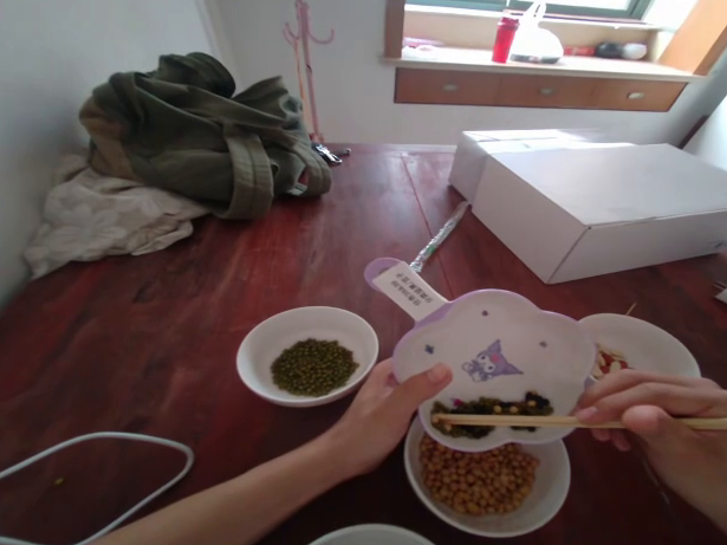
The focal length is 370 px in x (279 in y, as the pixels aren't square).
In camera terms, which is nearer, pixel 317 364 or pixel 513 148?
pixel 317 364

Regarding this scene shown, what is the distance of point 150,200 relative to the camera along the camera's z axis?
522mm

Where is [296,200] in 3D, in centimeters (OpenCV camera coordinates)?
(-10.6, -15.5, 62.7)

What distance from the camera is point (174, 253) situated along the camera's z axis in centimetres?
52.5

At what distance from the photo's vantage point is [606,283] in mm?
476

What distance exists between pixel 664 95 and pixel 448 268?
7.492 feet

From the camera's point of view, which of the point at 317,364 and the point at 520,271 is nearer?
the point at 317,364

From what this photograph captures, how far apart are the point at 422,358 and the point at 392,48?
69.78 inches

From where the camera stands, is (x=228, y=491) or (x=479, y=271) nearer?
(x=228, y=491)

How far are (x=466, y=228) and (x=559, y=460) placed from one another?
411 millimetres

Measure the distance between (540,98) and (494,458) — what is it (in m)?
2.143

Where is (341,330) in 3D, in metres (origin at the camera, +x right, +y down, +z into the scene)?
(-0.021, 0.078, 0.386)

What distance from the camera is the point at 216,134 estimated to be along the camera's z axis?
1.907 feet

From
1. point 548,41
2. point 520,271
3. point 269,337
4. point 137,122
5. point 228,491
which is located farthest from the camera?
point 548,41

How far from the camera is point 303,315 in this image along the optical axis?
1.214 ft

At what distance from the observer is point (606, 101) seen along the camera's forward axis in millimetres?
1804

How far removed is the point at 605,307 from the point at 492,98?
1.734 metres

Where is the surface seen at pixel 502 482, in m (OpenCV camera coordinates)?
(0.106, 0.211, 0.274)

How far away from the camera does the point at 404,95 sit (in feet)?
5.447

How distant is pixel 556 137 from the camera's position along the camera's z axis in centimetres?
58.5

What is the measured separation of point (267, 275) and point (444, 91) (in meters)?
1.673

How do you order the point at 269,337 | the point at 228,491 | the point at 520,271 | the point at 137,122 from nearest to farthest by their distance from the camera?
the point at 228,491, the point at 269,337, the point at 520,271, the point at 137,122

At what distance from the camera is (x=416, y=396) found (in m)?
0.240
